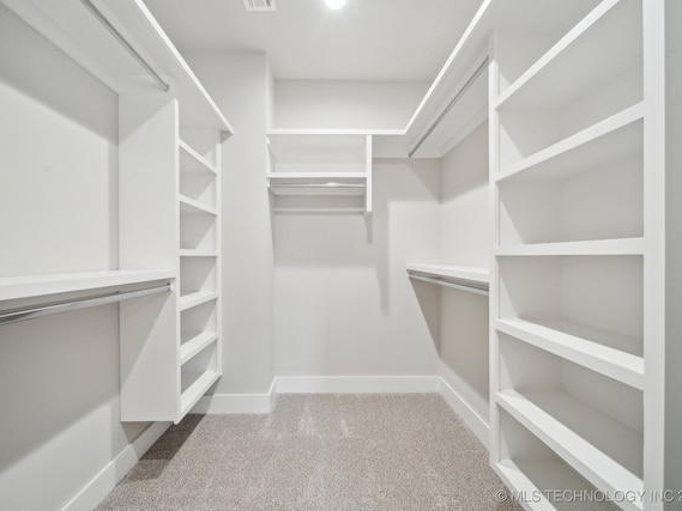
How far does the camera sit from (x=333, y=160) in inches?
93.5

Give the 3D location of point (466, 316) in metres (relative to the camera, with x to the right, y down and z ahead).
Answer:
(0.83, 0.40, 2.04)

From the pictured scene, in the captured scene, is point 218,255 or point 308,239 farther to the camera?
point 308,239

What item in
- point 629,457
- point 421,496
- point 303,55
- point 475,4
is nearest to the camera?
point 629,457

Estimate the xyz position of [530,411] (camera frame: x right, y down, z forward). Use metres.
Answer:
(0.62, 0.51, 1.02)

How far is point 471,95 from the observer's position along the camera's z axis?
1560 mm

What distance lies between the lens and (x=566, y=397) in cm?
113

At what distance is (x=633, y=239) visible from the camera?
2.15 feet

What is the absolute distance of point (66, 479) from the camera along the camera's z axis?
1121mm

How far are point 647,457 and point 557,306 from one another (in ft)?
1.98

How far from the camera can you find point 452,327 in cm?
225

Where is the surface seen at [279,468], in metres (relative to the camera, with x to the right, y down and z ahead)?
(-0.31, 1.07, 1.51)

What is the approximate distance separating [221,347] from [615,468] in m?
1.94

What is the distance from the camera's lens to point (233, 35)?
73.7 inches

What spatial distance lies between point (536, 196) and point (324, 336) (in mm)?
1751

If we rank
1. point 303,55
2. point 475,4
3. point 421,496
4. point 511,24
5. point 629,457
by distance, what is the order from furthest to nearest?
point 303,55 → point 475,4 → point 421,496 → point 511,24 → point 629,457

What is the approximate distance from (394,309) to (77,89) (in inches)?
88.4

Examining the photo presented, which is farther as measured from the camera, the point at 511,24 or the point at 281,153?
the point at 281,153

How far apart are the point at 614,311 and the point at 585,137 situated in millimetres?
585

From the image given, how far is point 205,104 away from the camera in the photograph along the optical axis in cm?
165

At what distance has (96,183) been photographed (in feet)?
4.18

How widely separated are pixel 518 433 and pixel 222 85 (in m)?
2.50

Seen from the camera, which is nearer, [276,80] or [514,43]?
[514,43]
